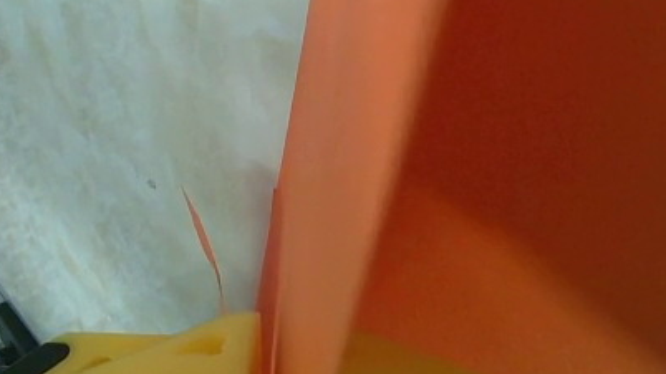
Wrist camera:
Input: Hey, is the hand aimed at the paper plane at (567, 105) to within about 3 cm?
Output: No.
Input: Along the direction of approach, how far does the paper plane at (567, 105) lie ahead of the tips?
Output: 0.7 cm.
